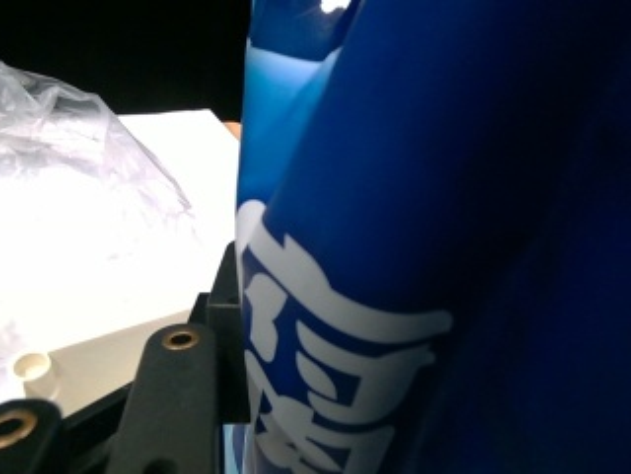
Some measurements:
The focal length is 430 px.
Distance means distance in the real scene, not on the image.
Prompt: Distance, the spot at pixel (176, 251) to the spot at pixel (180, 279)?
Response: 22 mm

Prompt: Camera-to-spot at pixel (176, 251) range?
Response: 327 mm

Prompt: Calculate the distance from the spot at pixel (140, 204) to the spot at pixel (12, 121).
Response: 179 mm

